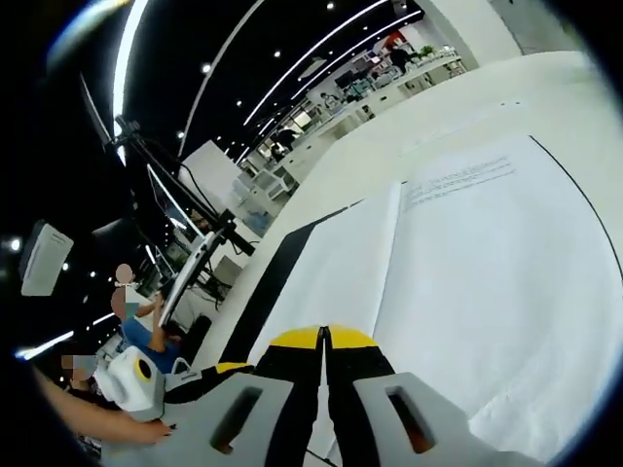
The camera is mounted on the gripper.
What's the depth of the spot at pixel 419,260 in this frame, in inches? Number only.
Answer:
6.0
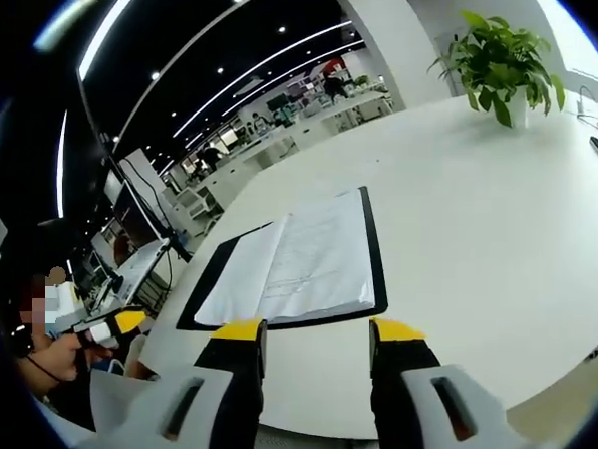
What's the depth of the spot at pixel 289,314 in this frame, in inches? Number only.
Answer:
10.9
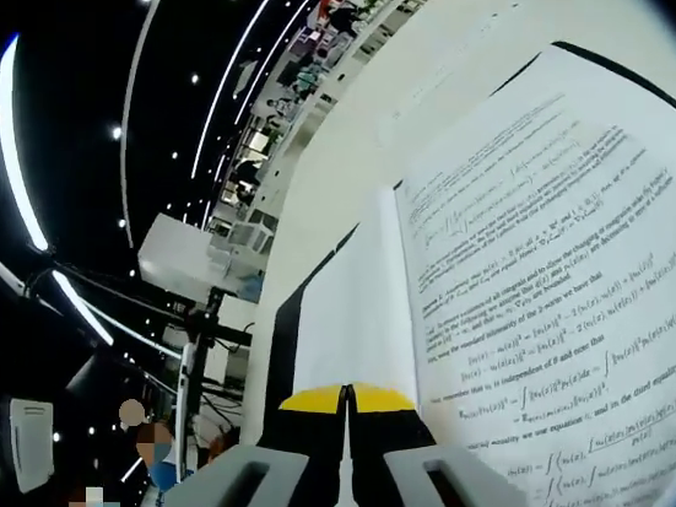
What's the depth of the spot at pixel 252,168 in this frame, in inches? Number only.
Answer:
173.1
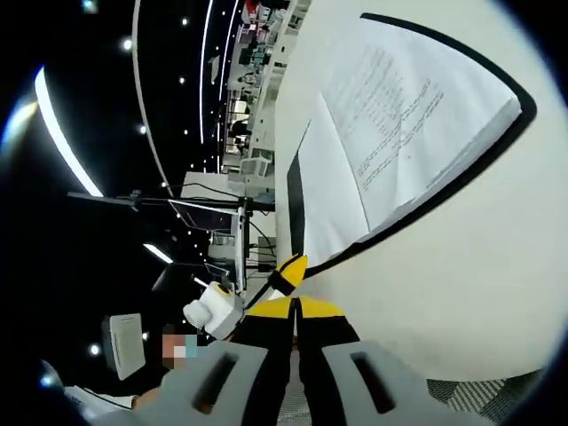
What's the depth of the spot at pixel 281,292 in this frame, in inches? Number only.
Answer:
9.8
